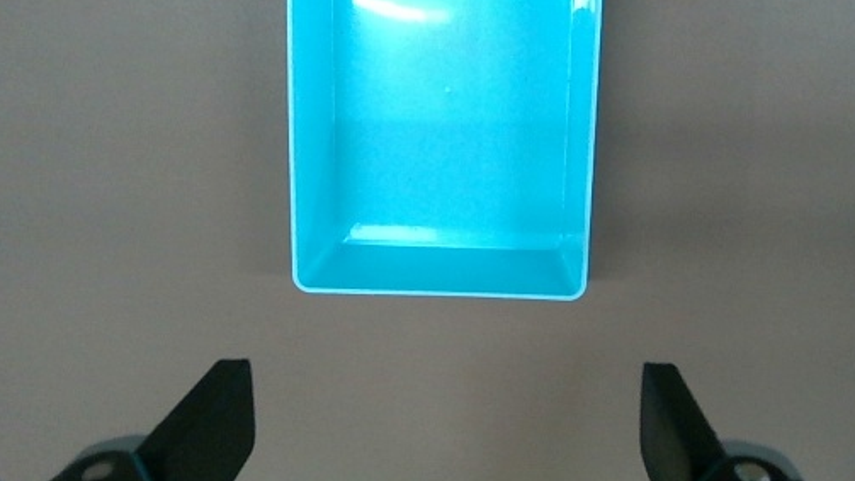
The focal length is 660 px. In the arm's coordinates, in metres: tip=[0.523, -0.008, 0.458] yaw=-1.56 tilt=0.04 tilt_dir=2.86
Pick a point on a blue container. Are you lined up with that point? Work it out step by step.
Blue container: pixel (296, 77)
Going straight down, the gripper lands at: (483, 156)
Gap right in the image ~ -0.147 m
Gap up in the image ~ 0.078 m
Image right, in the arm's axes = (cos(yaw), sin(yaw)) = (cos(-1.56), sin(-1.56)) = (0.011, -1.000)
Image up, in the arm's axes = (-sin(yaw), cos(yaw)) = (1.000, 0.011)
Move = gap right * image right + gap up * image up = -0.147 * (0.011, -1.000) + 0.078 * (1.000, 0.011) = (0.076, 0.148) m
New position = tip + move = (0.523, -0.008) + (0.076, 0.148) = (0.599, 0.140) m
Distance to move = sqrt(0.076**2 + 0.148**2) = 0.166 m
Lined up (within 0.02 m)? 0.166 >= 0.02, so no
